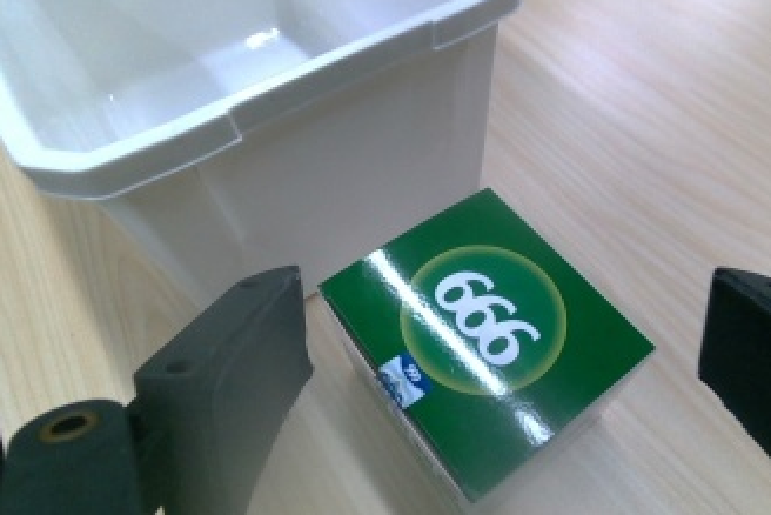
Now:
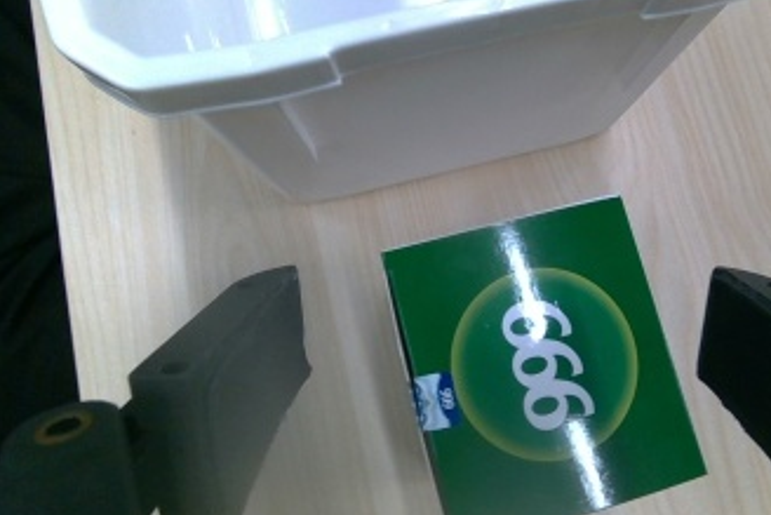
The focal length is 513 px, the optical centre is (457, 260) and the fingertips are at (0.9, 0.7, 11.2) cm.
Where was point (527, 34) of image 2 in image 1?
[365, 82]
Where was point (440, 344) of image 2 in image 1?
[390, 332]
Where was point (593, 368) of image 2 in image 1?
[524, 304]
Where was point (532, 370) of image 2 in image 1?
[475, 323]
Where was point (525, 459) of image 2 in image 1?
[498, 395]
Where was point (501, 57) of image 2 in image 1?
[356, 111]
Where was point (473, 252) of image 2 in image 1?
[392, 257]
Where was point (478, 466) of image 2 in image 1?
[461, 418]
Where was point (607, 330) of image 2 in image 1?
[523, 274]
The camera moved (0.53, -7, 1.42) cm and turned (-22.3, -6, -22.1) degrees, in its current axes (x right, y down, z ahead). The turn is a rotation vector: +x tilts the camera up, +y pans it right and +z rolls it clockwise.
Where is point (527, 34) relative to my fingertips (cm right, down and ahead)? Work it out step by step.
Match in image 1: (365, 82)
Lens distortion: small
Without the rotation = (365, 82) rotated by (22.3, 6, 22.1) degrees = (540, -204)
Parallax in y = -204 - 34 = -238 px
Pixels from centre = -204 - 260 = -464 px
Depth = (focal length × move down - pixels from centre × move ahead) / parallax = (513 × (-7) - (-464) × 1.42) / (-238) = (-3591 - (-658.88)) / (-238) = -2932.12 / (-238) = 12.3 cm
Right of the camera = (x - centre x) × depth / focal length = (527 - 457) × 12.3 / 513 = 1.7 cm
Down from the camera = (y - centre y) × depth / focal length = (34 - 260) × 12.3 / 513 = -5.4 cm
Offset = (right, down, depth) - fingertips = (1.7, -5.4, 12.3) - (0.9, 0.7, 11.2) = (0.8, -6.1, 1.1) cm
Between the fingers? no
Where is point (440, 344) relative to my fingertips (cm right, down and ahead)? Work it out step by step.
Match in image 1: (390, 332)
Lens distortion: small
Without the rotation = (390, 332) rotated by (22.3, 6, 22.1) degrees = (459, 113)
Parallax in y = 113 - 344 = -231 px
Pixels from centre = 113 - 260 = -147 px
Depth = (focal length × move down - pixels from centre × move ahead) / parallax = (513 × (-7) - (-147) × 1.42) / (-231) = (-3591 - (-208.74)) / (-231) = -3382.26 / (-231) = 14.6 cm
Right of the camera = (x - centre x) × depth / focal length = (440 - 457) × 14.6 / 513 = -0.5 cm
Down from the camera = (y - centre y) × depth / focal length = (344 - 260) × 14.6 / 513 = 2.4 cm
Offset = (right, down, depth) - fingertips = (-0.5, 2.4, 14.6) - (0.9, 0.7, 11.2) = (-1.4, 1.7, 3.4) cm
Between the fingers? no
